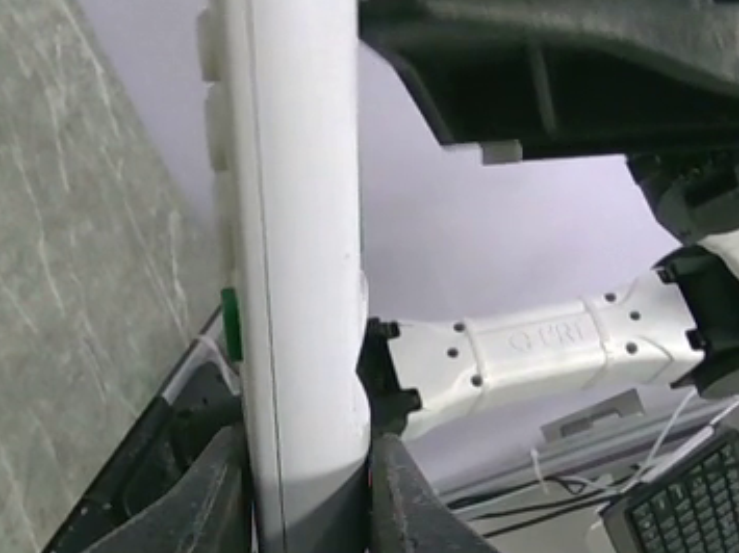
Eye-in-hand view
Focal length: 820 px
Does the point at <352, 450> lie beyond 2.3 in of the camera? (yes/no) yes
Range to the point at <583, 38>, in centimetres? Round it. approximately 13 cm
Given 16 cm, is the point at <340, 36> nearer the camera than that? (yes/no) yes
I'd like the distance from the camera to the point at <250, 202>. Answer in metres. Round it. approximately 0.10 m
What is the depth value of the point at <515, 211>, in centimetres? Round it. approximately 75 cm
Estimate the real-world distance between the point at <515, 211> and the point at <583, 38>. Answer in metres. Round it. approximately 0.63 m
